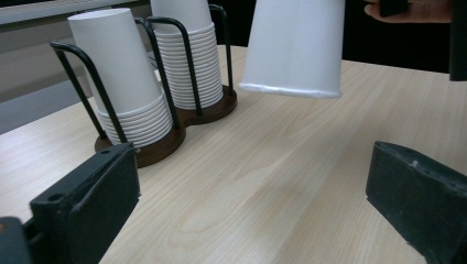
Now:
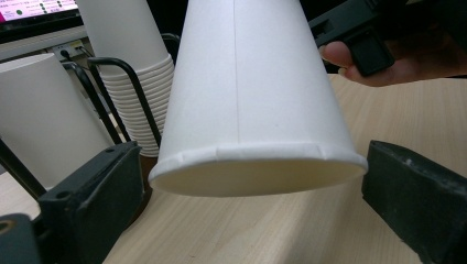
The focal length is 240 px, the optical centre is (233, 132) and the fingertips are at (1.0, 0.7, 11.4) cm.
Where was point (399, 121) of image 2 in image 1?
[403, 105]
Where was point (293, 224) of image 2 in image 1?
[300, 168]
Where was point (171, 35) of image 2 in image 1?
[215, 6]
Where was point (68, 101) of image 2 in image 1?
[137, 49]
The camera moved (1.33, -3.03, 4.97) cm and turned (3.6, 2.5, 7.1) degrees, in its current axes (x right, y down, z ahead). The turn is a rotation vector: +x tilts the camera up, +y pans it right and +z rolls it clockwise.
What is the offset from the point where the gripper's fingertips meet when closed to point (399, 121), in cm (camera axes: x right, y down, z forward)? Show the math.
Same point in image 1: (403, 105)
Lens distortion: small
Corrected for the turn = (403, 105) rotated by (-3.6, -2.5, -7.1) degrees = (383, 101)
Parallax in y = 101 − 121 = -20 px
Pixels from centre = 101 − 132 = -31 px
Depth = (focal length × move down − pixels from centre × move ahead) / parallax = (240 × (-3.03) − (-31) × 4.97) / (-20) = (-727.2 − (-154.07)) / (-20) = -573.13 / (-20) = 28.7 cm
Right of the camera ≈ 20.1 cm
Down from the camera ≈ -1.3 cm
From the fingertips = (right, down, depth) − fingertips = (20.1, -1.3, 28.7) − (1.0, 0.7, 11.4) = (19.1, -2.0, 17.3) cm
Would the fingertips close on that exact spot? no
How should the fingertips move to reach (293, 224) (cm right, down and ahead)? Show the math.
Same point in image 1: (300, 168)
Lens distortion: small
Corrected for the turn = (300, 168) rotated by (-3.6, -2.5, -7.1) degrees = (294, 175)
Parallax in y = 175 − 224 = -49 px
Pixels from centre = 175 − 132 = 43 px
Depth = (focal length × move down − pixels from centre × move ahead) / parallax = (240 × (-3.03) − 43 × 4.97) / (-49) = (-727.2 − 213.71) / (-49) = -940.91 / (-49) = 19.2 cm
Right of the camera = (x − centre x) × depth / focal length = (293 − 233) × 19.2 / 240 = 4.8 cm
Down from the camera = (y − centre y) × depth / focal length = (224 − 132) × 19.2 / 240 = 7.4 cm
From the fingertips = (right, down, depth) − fingertips = (4.8, 7.4, 19.2) − (1.0, 0.7, 11.4) = (3.8, 6.7, 7.8) cm
Would the fingertips close on that exact spot? no
